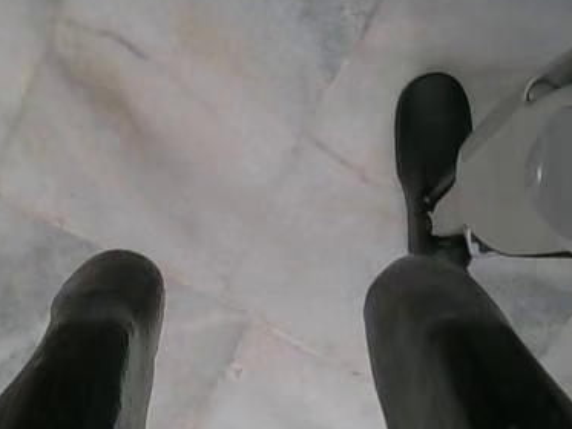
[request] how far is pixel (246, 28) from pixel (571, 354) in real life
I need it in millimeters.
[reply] 451 mm
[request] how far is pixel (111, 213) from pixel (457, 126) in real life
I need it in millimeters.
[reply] 343 mm
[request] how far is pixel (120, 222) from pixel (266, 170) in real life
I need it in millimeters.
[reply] 158 mm
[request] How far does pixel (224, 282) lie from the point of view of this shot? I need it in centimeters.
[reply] 62.6 cm
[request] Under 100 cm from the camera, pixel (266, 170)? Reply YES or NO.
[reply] YES
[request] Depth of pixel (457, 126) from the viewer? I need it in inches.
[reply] 22.8 in
